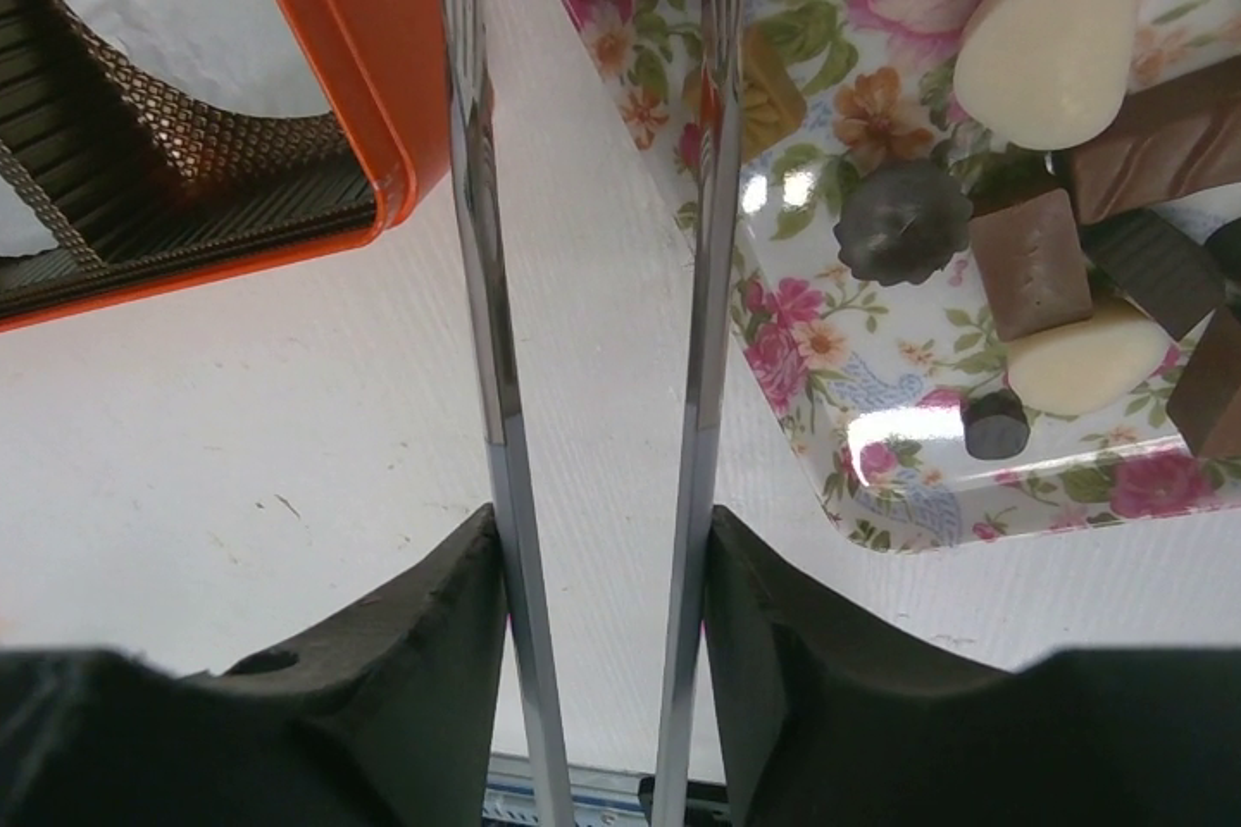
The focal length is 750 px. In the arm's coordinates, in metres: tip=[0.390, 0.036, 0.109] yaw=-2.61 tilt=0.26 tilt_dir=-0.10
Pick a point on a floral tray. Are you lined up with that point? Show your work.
Floral tray: at (867, 354)
Where the gripper would land: (674, 277)
Error right in the picture ~ 0.058 m
Error up in the picture ~ -0.016 m
Picture right, in the arm's axes = (cos(yaw), sin(yaw)) = (cos(-2.61), sin(-2.61)) = (-0.862, -0.507)
Picture up, in the arm's axes = (-sin(yaw), cos(yaw)) = (0.507, -0.862)
Move = error right * picture right + error up * picture up = 0.058 * (-0.862, -0.507) + (-0.016) * (0.507, -0.862) = (-0.058, -0.016) m
New position = tip + move = (0.390, 0.036) + (-0.058, -0.016) = (0.332, 0.020) m
Distance to move = sqrt((-0.058)**2 + (-0.016)**2) = 0.060 m
Lined up (within 0.02 m)? 0.060 >= 0.02, so no
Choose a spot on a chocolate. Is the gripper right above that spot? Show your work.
Chocolate: at (1183, 145)
Where the gripper would land: (674, 277)
Error right in the picture ~ 0.102 m
Error up in the picture ~ 0.056 m
Picture right, in the arm's axes = (cos(yaw), sin(yaw)) = (cos(-2.61), sin(-2.61)) = (-0.862, -0.507)
Picture up, in the arm's axes = (-sin(yaw), cos(yaw)) = (0.507, -0.862)
Move = error right * picture right + error up * picture up = 0.102 * (-0.862, -0.507) + 0.056 * (0.507, -0.862) = (-0.060, -0.100) m
New position = tip + move = (0.390, 0.036) + (-0.060, -0.100) = (0.330, -0.064) m
Distance to move = sqrt((-0.060)**2 + (-0.100)**2) = 0.117 m
Lined up (within 0.02 m)? 0.117 >= 0.02, so no
